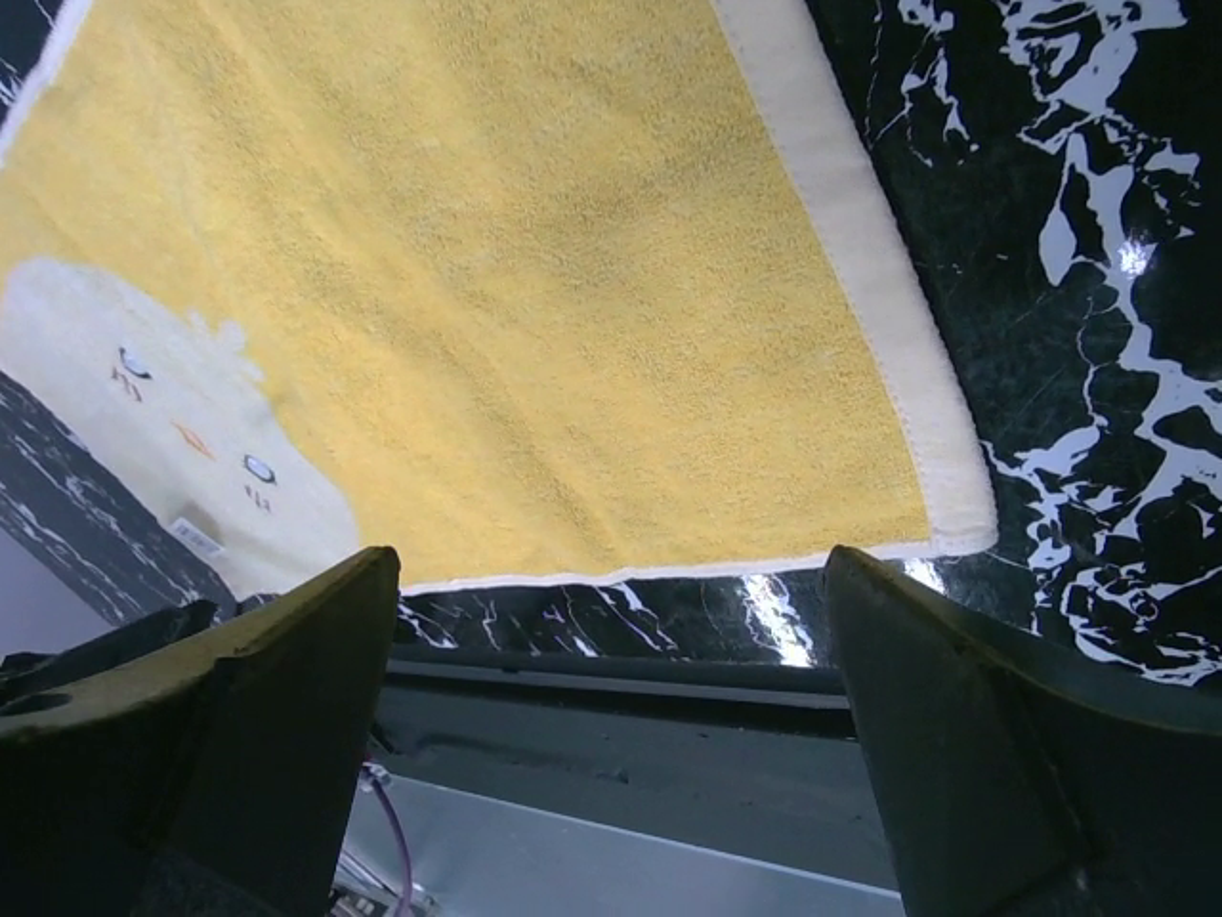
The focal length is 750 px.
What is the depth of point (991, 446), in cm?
18.8
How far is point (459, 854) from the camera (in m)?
0.687
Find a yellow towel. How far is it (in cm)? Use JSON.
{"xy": [468, 285], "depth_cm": 22.9}
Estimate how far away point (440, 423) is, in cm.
28.0
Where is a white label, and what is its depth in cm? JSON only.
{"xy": [180, 526], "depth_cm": 46.1}
